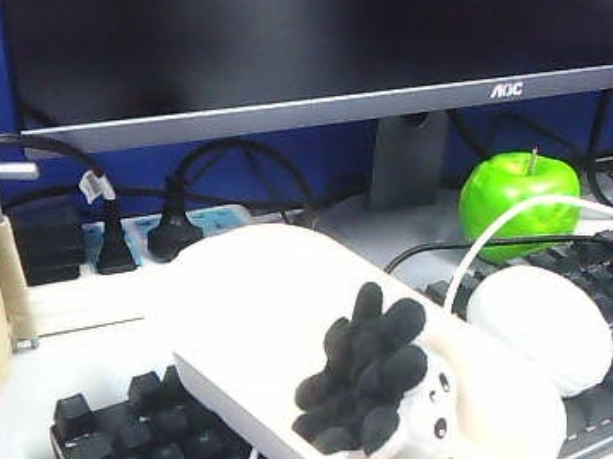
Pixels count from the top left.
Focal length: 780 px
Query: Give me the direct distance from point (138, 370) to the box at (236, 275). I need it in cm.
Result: 11.0
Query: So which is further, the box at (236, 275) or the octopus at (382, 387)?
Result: box
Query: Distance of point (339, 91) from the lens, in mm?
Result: 477
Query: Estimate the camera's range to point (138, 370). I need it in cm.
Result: 46.2
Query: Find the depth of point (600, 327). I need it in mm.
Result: 386
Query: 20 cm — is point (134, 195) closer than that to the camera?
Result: No.
